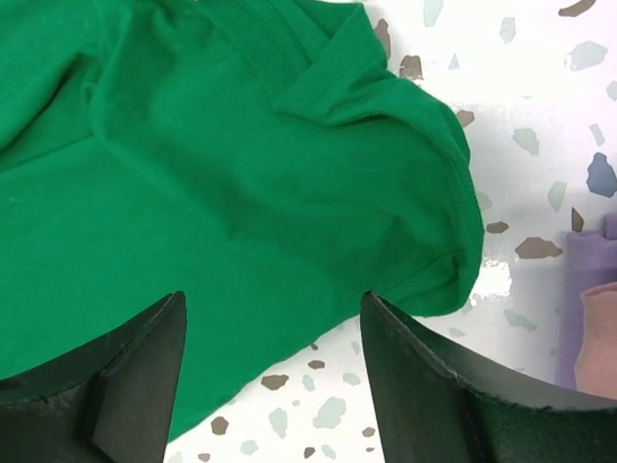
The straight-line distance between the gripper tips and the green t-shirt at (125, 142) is 16 centimetres.
